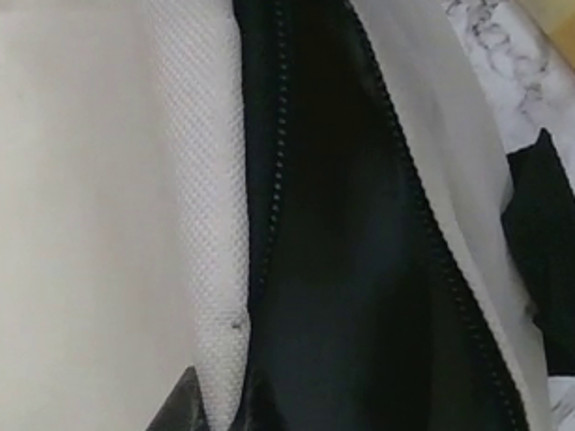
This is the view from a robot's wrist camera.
Operator: I'd like the distance from the camera to the point at (557, 100). A rough figure will do.
Robot: I'd estimate 277mm.
Operator: How far is the point at (201, 291) from me, looking through this camera? A rough figure will do.
Robot: It's 118mm away.
Operator: Looking at this photo, what's the depth of the point at (525, 154)? A rough figure will do.
Robot: Somewhere near 252mm.
Operator: Guess how far the point at (186, 190) is from the lens. A rough figure will do.
Robot: Estimated at 120mm.
Operator: Looking at this photo, what's the depth of the point at (98, 190)? A rough figure will do.
Robot: The point at (98, 190) sits about 220mm away.
Operator: Length of the straight line joining the point at (557, 100) and the point at (98, 190)? A rough figure will do.
Robot: That's roughly 156mm.
Operator: What's the distance from my viewpoint to the point at (566, 347)? A rough figure will do.
Robot: Depth: 229mm.
